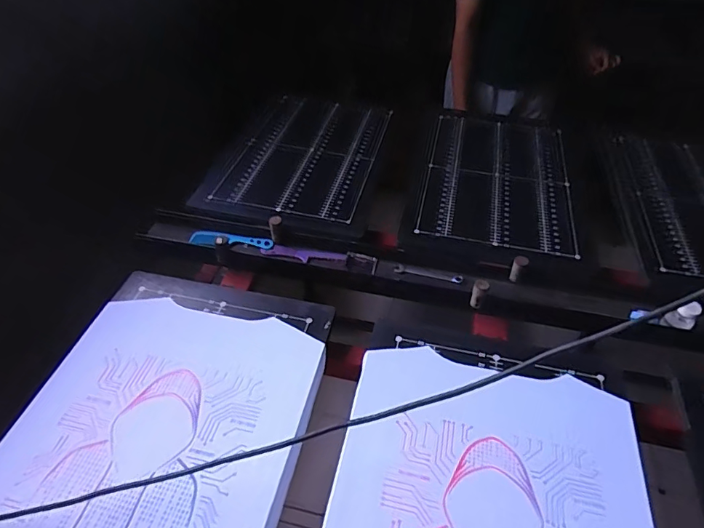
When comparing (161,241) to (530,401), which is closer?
(530,401)

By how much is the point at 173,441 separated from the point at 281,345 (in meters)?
0.21

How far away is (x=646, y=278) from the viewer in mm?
954

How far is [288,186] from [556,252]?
0.61 meters

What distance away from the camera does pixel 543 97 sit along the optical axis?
5.664ft

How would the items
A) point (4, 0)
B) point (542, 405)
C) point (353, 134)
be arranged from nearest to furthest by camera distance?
1. point (542, 405)
2. point (4, 0)
3. point (353, 134)

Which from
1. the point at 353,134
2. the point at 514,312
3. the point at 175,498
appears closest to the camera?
the point at 175,498

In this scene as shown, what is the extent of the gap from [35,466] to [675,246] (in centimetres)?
121.5

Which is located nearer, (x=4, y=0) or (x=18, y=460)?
(x=18, y=460)

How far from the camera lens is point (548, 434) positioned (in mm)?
690

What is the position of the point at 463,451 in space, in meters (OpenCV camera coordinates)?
(0.158, 0.265, 0.670)

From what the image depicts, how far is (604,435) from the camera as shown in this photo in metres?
0.69

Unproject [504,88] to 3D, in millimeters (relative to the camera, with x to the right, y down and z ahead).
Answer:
(537, -619, 1668)

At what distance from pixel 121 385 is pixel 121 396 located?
0.02 metres

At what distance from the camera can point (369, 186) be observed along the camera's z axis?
1163 mm

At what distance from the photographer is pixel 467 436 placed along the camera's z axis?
2.242 ft

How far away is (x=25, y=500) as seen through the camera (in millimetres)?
634

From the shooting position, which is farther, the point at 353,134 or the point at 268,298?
the point at 353,134

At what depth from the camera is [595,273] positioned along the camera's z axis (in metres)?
0.98

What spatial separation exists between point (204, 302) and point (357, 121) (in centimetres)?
73.0

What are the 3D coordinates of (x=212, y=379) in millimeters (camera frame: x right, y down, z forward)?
(-223, 184, 758)

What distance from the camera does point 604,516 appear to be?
609 mm

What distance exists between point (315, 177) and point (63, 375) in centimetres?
70.8
